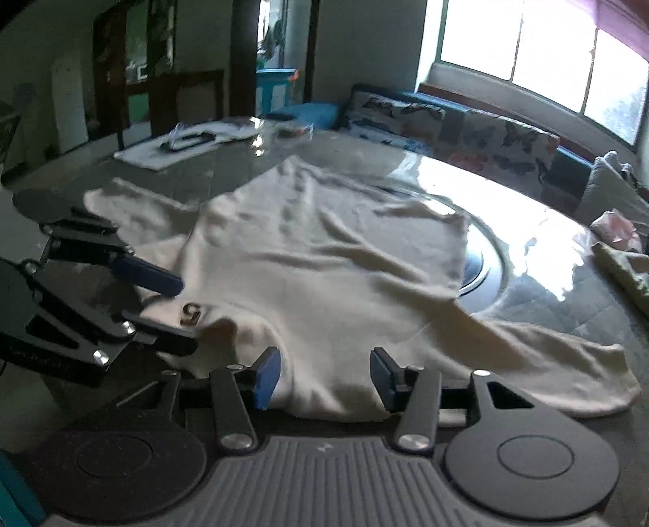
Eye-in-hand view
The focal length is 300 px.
Give me the depth of the spot at pixel (176,109). 253.9 centimeters
Compare the spot at pixel (518,65) with the spot at pixel (516,232): which one is closer to the camera? The spot at pixel (516,232)
Is it more than 31 centimeters from the camera to the spot at pixel (391,329)? No
Camera distance of the spot at pixel (100,306)? 20.3 centimeters
